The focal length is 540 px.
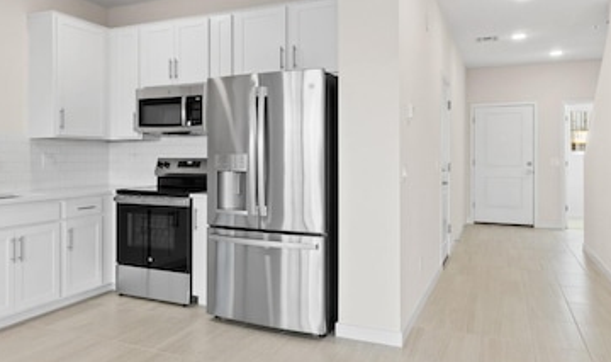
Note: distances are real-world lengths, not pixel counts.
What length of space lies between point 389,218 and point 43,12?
3433 mm

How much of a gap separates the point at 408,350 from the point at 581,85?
7666 millimetres

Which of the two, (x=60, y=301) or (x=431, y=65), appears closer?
(x=60, y=301)

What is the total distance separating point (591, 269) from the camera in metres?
6.30

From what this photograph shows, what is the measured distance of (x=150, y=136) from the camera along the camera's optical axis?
5246mm

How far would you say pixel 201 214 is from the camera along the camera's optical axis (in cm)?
448

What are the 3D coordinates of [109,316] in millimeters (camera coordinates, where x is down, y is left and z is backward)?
(1091, 1578, -4162)

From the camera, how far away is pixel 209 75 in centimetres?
478

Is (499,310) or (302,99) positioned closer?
(302,99)

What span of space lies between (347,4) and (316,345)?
7.67ft

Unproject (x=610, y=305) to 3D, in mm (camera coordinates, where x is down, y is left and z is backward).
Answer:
(1054, -2538, -4806)

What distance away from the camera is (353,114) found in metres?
3.81

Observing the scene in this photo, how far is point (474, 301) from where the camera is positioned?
4.89 m

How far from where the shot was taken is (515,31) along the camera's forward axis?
736 centimetres

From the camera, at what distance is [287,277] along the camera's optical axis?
3853 mm

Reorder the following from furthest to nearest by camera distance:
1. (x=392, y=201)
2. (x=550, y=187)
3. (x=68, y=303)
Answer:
(x=550, y=187) → (x=68, y=303) → (x=392, y=201)

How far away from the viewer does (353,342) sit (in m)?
3.74

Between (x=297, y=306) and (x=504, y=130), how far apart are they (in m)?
7.42

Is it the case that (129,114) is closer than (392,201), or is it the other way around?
(392,201)

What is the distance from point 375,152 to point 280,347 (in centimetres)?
147

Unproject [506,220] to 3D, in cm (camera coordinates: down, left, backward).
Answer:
(73, -358, -1019)

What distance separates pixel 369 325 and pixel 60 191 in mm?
2877

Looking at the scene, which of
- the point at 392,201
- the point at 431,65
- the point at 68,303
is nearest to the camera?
the point at 392,201
